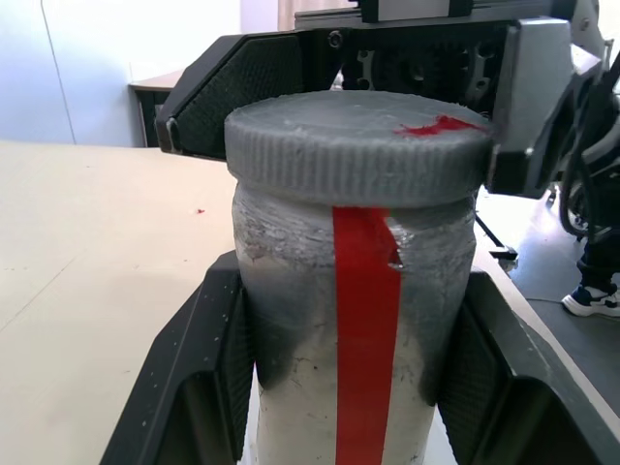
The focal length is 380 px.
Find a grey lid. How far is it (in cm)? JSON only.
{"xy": [327, 147], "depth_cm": 5.4}
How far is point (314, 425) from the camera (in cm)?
7.6
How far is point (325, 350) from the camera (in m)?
0.067
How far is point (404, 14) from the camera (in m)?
0.100
